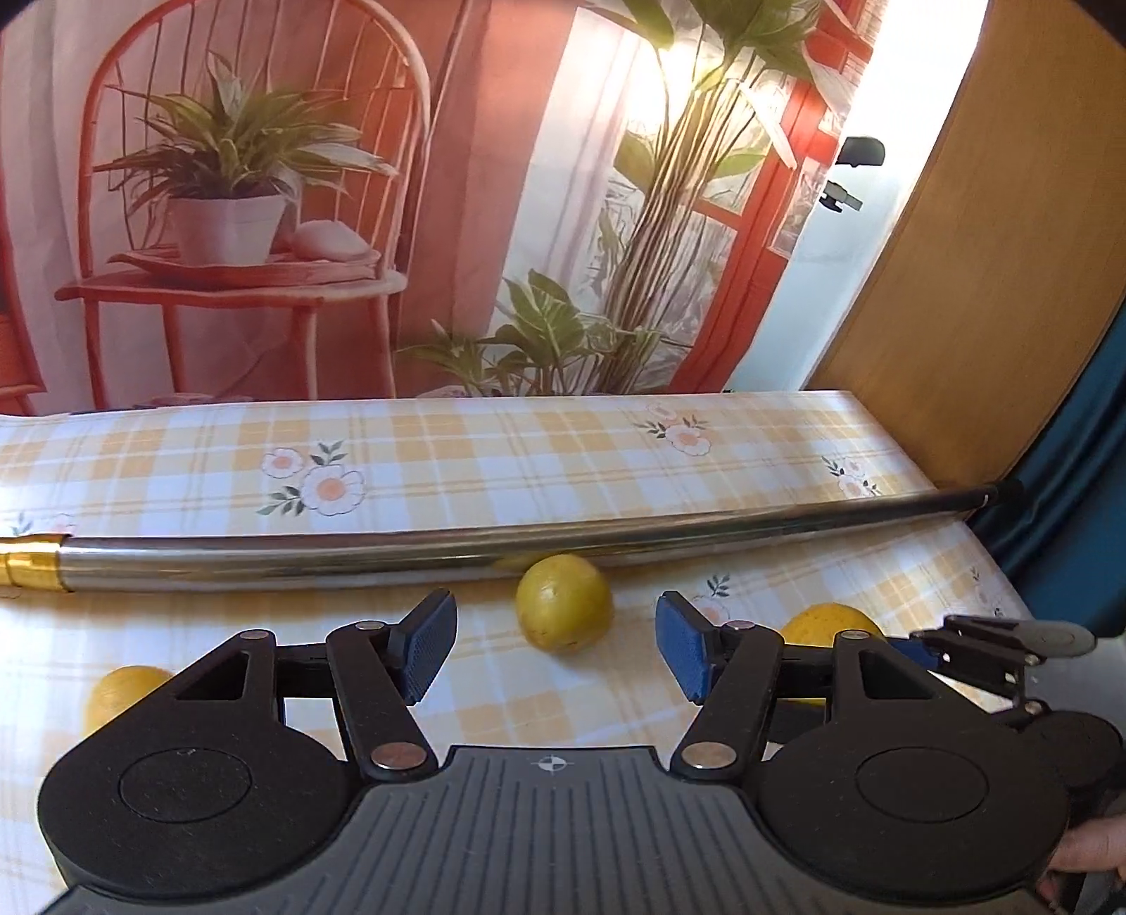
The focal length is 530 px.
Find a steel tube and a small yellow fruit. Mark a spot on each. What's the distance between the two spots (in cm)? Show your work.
Steel tube: at (437, 553), depth ≈ 24.6 cm
Small yellow fruit: at (565, 602), depth ≈ 23.0 cm
Offset across the image ≈ 6.4 cm
Depth offset = 24.6 - 23.0 = 1.6 cm
Distance = sqrt(offset across the image^2 + depth offset^2) = sqrt(6.4^2 + 1.6^2) = 6.6 cm
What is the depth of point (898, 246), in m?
0.483
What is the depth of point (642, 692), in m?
0.248
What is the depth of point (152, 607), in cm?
20.0
